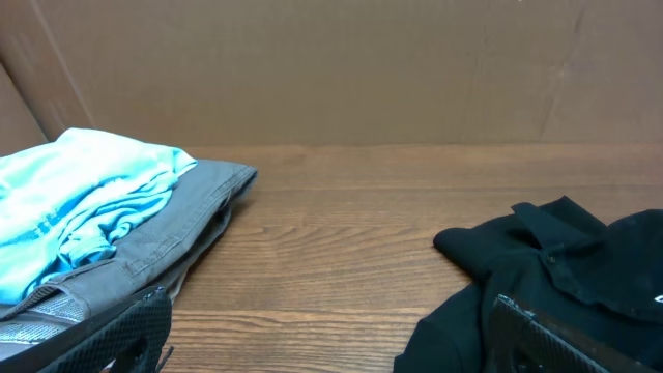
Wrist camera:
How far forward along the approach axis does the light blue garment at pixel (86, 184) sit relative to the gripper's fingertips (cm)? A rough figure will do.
20 centimetres
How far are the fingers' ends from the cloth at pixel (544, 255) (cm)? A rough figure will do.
30 centimetres
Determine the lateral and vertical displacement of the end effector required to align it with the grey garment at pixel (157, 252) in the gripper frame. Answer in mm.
Left: 146 millimetres, down: 99 millimetres
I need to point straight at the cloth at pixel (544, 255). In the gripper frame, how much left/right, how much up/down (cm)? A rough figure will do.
Right: 20 centimetres, down: 12 centimetres
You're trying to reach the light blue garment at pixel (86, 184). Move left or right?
Left
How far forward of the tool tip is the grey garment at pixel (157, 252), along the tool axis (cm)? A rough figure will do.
16 centimetres
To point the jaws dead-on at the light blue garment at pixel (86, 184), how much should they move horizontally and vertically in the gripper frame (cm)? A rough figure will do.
Left: 23 centimetres, down: 6 centimetres
